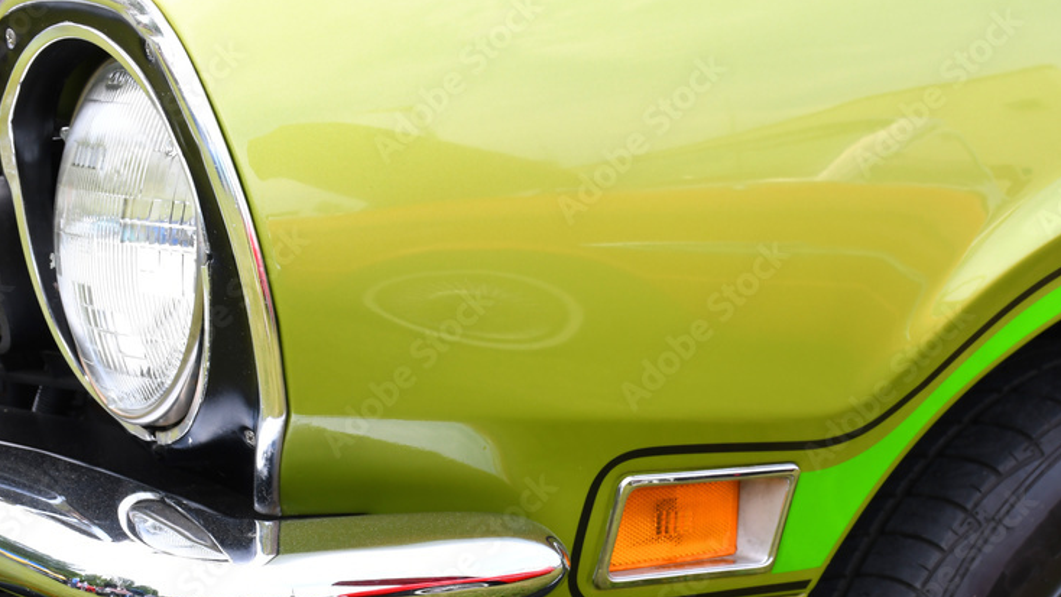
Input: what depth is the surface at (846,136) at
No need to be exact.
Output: The surface at (846,136) appears at a camera distance of 92 centimetres.
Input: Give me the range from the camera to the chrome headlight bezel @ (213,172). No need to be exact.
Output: The depth of the chrome headlight bezel @ (213,172) is 87 centimetres.
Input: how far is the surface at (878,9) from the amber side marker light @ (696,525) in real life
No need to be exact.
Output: The surface at (878,9) lies at a distance from the amber side marker light @ (696,525) of about 27 centimetres.
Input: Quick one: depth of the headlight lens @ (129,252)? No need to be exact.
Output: The camera sees the headlight lens @ (129,252) at a depth of 93 centimetres.
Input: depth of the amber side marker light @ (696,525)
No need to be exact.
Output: Along the camera's viewing axis, the amber side marker light @ (696,525) is 96 centimetres out.
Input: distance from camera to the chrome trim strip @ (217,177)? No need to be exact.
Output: Looking through the camera, the chrome trim strip @ (217,177) is about 87 centimetres away.
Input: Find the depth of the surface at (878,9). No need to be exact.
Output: In camera coordinates, the surface at (878,9) has a depth of 93 centimetres.
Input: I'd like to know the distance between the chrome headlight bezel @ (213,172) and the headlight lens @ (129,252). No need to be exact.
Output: The segment joining the chrome headlight bezel @ (213,172) and the headlight lens @ (129,252) has a length of 9 centimetres.
